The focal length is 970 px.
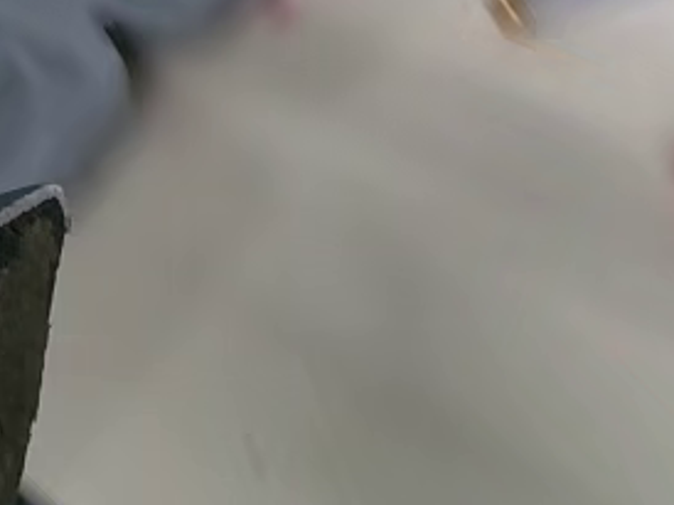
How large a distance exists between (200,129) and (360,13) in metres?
0.049

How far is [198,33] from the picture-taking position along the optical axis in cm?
22.4

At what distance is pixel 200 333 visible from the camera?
0.631 ft

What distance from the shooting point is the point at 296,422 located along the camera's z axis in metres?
0.182

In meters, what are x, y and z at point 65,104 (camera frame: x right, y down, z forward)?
(-0.062, -0.033, 0.214)

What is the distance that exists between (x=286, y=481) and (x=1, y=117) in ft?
0.347

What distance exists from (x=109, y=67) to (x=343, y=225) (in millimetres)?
66

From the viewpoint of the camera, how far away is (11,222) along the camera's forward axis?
0.084 m

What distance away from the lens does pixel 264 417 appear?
0.183m

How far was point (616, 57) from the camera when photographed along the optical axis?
0.713 ft

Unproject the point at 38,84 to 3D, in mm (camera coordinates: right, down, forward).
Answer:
(-69, -39, 218)

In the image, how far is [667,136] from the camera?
20.5cm

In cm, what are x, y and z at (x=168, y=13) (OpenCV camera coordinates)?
(-3.9, -5.5, 21.8)

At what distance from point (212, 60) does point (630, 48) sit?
97 millimetres

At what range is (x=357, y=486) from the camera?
174 millimetres

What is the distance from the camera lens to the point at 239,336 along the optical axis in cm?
19.1
